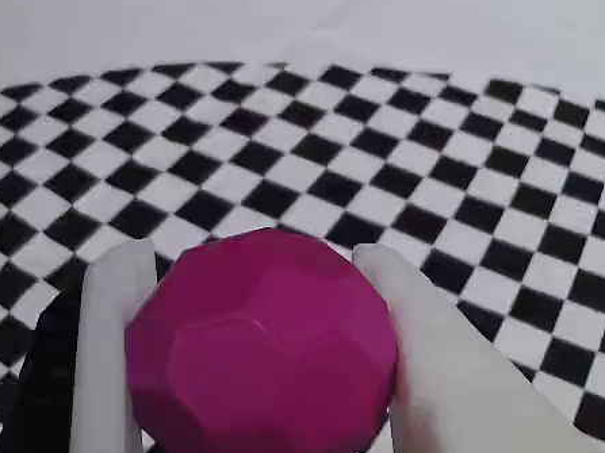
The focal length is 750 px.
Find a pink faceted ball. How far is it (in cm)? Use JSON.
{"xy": [261, 345], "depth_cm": 8.1}
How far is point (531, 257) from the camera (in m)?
0.292
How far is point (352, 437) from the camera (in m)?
0.083
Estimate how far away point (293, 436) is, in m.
0.080
